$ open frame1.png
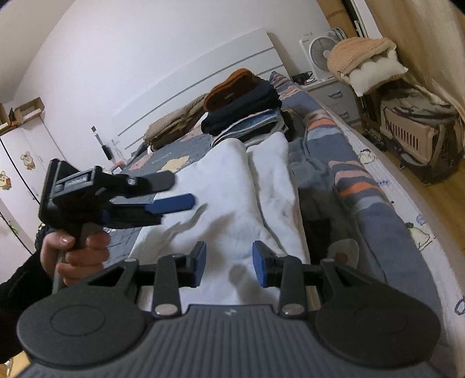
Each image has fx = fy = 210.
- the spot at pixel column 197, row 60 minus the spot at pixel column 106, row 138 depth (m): -0.58
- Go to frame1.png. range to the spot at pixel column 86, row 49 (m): 1.47
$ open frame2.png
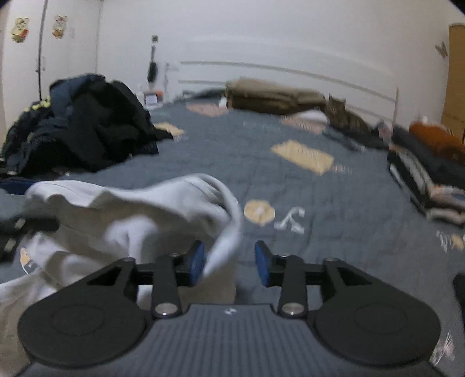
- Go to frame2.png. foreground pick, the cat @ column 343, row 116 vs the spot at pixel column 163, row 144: spot at pixel column 163, row 144
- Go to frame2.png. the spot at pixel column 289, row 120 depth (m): 1.17
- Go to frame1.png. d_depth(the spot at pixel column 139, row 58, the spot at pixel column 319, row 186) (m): 1.17
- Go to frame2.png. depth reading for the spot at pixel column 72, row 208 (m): 0.12
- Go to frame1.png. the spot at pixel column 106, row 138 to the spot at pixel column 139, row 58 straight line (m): 0.98
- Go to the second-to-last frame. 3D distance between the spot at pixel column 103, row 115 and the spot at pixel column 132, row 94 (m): 0.47
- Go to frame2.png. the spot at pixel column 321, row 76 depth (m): 1.30
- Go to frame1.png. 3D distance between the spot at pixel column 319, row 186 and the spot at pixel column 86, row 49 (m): 2.47
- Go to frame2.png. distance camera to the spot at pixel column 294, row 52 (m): 1.27
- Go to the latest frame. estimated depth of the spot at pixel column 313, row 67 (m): 1.28
